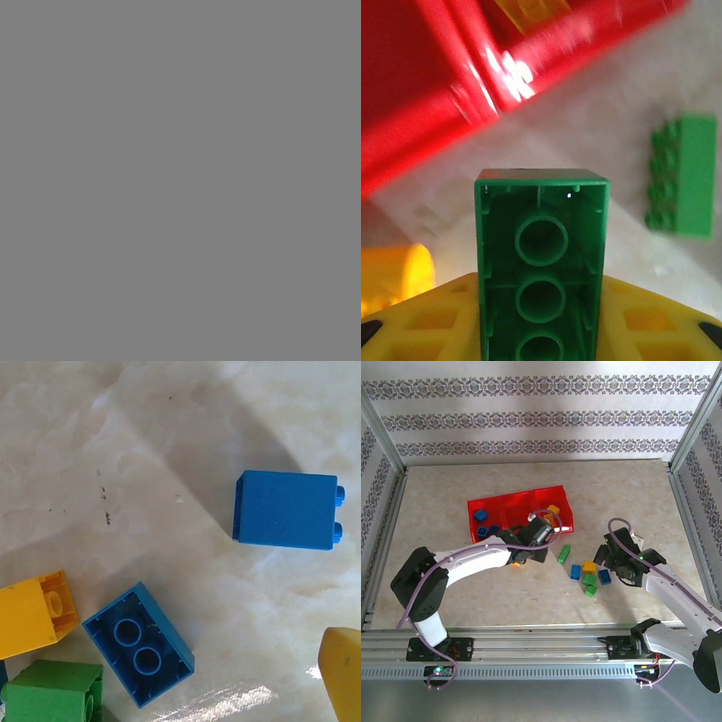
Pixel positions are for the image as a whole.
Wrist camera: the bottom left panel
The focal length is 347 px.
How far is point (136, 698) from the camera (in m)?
0.161
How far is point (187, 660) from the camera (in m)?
0.159
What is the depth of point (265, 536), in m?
0.146
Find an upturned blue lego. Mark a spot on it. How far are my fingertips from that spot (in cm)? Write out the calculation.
Where the fingertips would meet: pixel (150, 645), depth ~ 9.3 cm
Upturned blue lego: pixel (138, 644), depth ~ 16.6 cm
Forward = object depth - fingertip depth = 16.6 - 9.3 = 7.3 cm
Right of the fingertips ~ -0.6 cm
Down from the fingertips ~ 2.7 cm
Straight-line distance = sqrt(forward**2 + right**2 + down**2) = sqrt(7.3**2 + (-0.6)**2 + 2.7**2) = 7.8 cm
